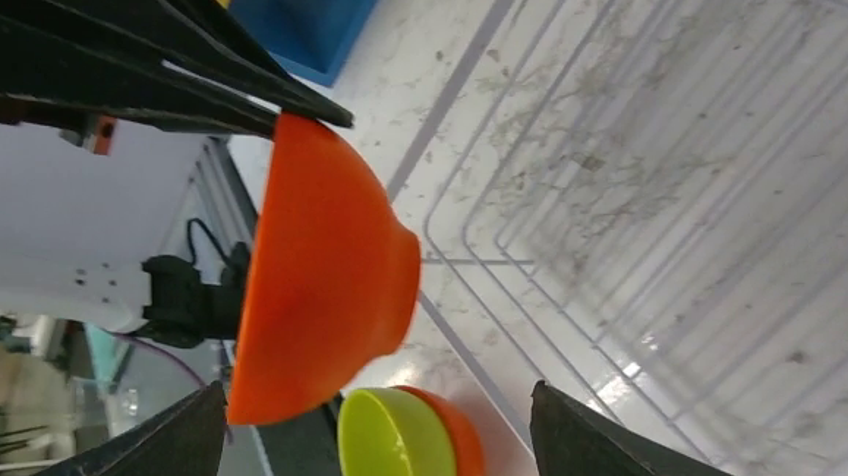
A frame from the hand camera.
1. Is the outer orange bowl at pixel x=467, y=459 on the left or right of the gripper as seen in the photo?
Pretty sure it's right.
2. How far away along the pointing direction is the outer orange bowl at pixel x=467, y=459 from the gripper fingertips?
Estimated 0.089 meters.
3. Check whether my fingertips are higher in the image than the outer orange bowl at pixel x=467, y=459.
Yes.
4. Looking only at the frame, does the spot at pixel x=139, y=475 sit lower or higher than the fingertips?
The spot at pixel x=139, y=475 is lower in the frame.
